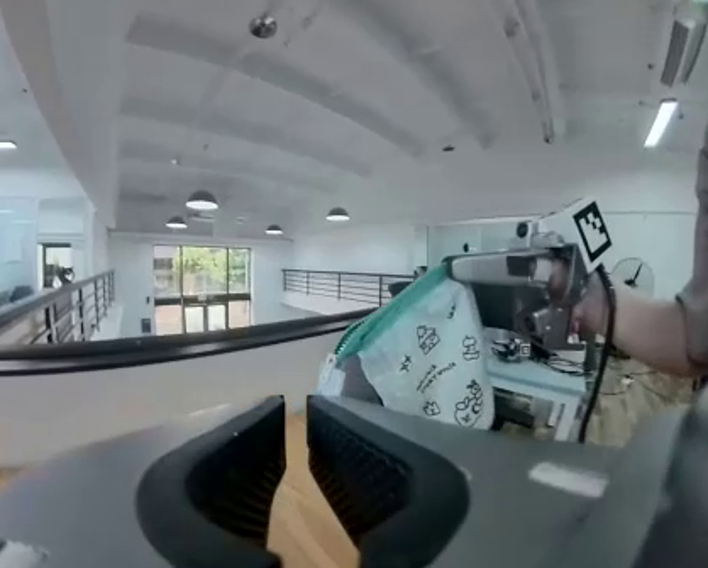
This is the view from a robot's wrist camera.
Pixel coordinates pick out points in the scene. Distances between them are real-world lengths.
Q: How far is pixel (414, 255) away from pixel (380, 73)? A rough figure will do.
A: 4.3 meters
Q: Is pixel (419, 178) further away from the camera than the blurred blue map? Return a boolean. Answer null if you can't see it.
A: null
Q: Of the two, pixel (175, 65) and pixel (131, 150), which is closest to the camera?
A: Pixel (175, 65)
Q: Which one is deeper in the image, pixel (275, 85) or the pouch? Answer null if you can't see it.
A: Pixel (275, 85)
